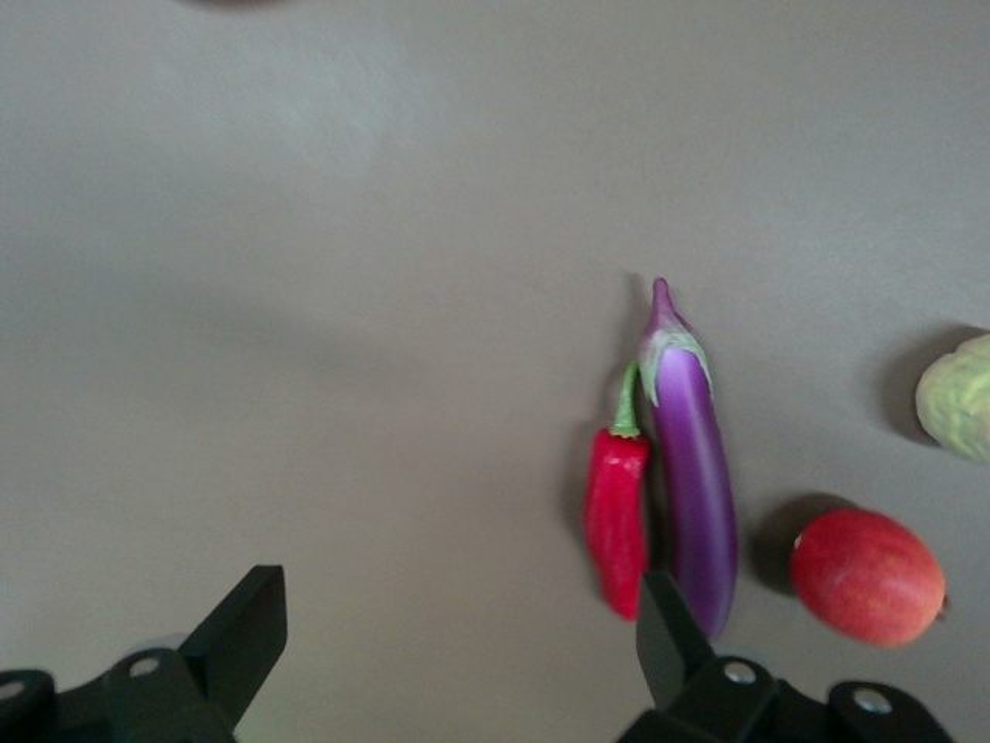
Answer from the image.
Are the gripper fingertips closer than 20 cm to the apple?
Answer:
nope
